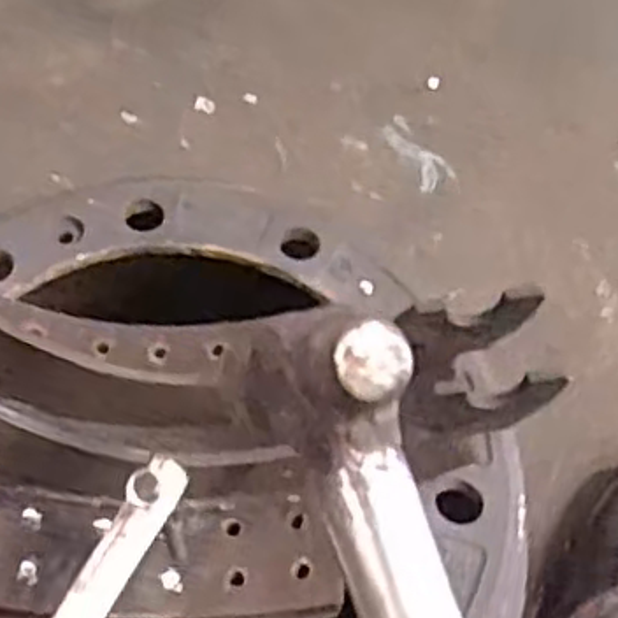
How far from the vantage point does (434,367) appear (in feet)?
1.95

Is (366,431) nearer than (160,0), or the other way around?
(366,431)

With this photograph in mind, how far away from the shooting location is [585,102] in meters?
1.17

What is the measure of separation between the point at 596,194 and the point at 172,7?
20.22 inches

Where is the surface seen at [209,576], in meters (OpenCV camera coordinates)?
(-0.056, 0.150, 0.588)

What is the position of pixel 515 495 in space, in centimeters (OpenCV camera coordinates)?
(11.6, 10.5, 60.6)

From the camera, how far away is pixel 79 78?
1.13 meters

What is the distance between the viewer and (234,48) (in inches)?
46.44

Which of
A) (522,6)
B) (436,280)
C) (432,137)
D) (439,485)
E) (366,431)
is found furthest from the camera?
(522,6)

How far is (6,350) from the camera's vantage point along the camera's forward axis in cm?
56.3

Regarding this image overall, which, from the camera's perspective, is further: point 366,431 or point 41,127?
point 41,127

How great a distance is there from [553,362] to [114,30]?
60.0 cm

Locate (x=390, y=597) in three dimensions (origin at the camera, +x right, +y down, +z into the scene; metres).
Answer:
(0.027, 0.096, 0.351)

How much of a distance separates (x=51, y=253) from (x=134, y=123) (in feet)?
1.47

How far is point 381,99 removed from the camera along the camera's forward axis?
3.792 feet

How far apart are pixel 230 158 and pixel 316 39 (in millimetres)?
219

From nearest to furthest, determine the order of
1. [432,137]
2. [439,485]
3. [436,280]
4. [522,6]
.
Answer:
[439,485] < [436,280] < [432,137] < [522,6]

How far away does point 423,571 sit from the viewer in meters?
0.35

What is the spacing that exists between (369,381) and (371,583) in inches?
3.07

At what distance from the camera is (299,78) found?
3.805 feet

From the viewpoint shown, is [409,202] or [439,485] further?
[409,202]

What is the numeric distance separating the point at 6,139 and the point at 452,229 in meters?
0.46

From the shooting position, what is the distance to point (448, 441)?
22.76 inches
